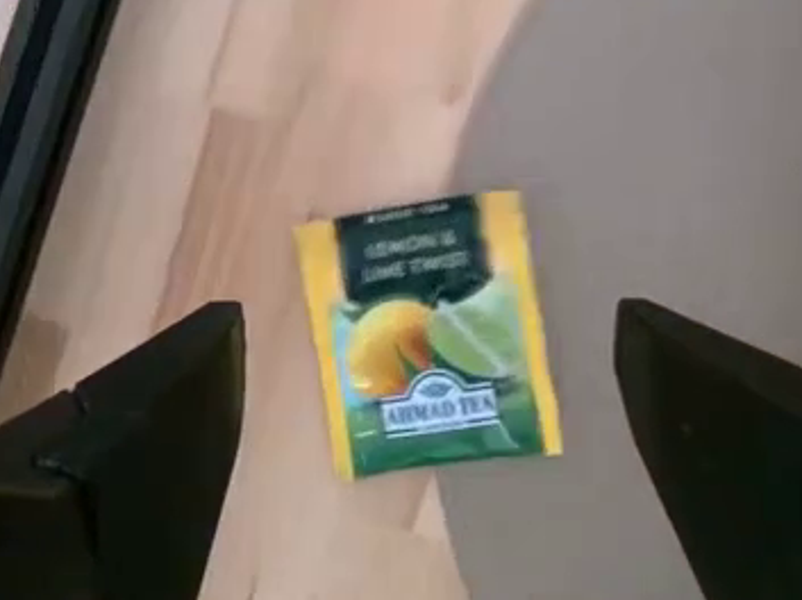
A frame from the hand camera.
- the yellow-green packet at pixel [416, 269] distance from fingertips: 100 mm
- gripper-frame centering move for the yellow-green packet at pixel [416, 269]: 3 mm right, then 32 mm down
